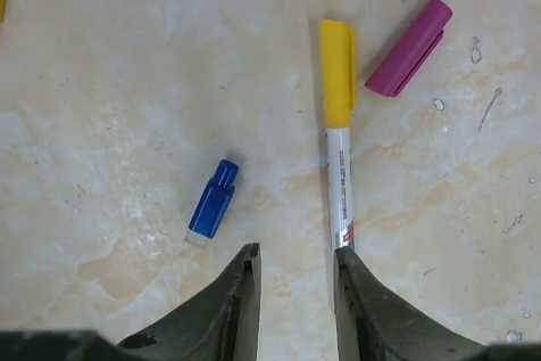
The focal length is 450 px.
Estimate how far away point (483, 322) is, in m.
0.225
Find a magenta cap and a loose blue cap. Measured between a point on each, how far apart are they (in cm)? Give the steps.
Magenta cap: at (409, 32), depth ~ 17.2 cm
Loose blue cap: at (213, 202), depth ~ 19.0 cm
Gap in the image plane ~ 10.3 cm
Depth gap = 19.0 - 17.2 = 1.8 cm
Total distance = sqrt(gap in the image plane**2 + depth gap**2) = sqrt(10.3**2 + 1.8**2) = 10.5 cm
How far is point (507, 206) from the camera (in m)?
0.204
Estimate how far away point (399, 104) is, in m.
0.189
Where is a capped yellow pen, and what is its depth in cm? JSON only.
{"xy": [339, 144], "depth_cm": 18.4}
